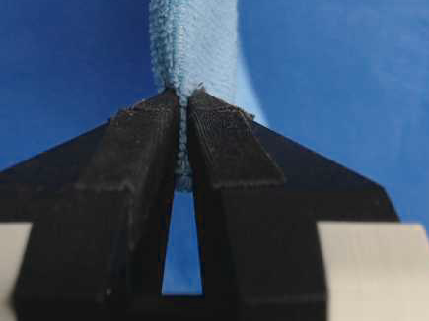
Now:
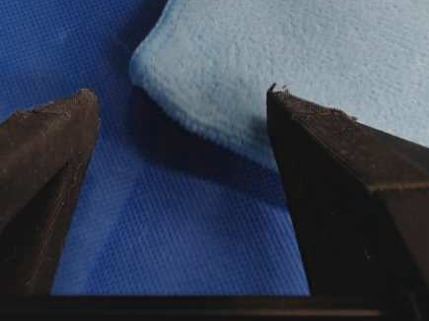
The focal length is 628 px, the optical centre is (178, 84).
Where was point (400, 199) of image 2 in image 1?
on the gripper
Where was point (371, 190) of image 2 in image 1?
on the gripper
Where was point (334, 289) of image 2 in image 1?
on the gripper
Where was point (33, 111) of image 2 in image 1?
on the gripper
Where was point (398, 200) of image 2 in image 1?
on the gripper
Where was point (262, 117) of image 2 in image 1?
moved
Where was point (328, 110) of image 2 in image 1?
on the gripper
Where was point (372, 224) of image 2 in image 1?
on the gripper
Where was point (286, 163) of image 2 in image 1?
on the gripper
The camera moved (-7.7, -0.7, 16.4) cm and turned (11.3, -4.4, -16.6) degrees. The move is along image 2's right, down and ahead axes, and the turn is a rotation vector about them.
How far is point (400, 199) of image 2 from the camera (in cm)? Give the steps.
In image 1: it moves with the camera, so can't triangulate
Depth by eye ≈ 9.1 cm
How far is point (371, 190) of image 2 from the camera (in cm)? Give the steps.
In image 1: it moves with the camera, so can't triangulate
Depth by eye ≈ 9.5 cm
